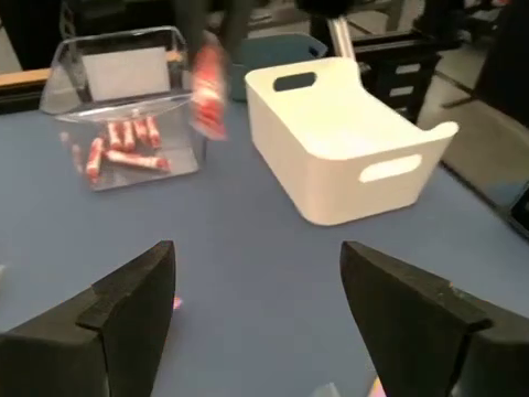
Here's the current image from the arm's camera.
<question>What's the forward offset of the white tray at (x=345, y=138) from the fingertips along the tool axis?</question>
<answer>roughly 33.4 cm</answer>
<question>am i left of the white tray at (x=345, y=138)</question>
<answer>yep</answer>
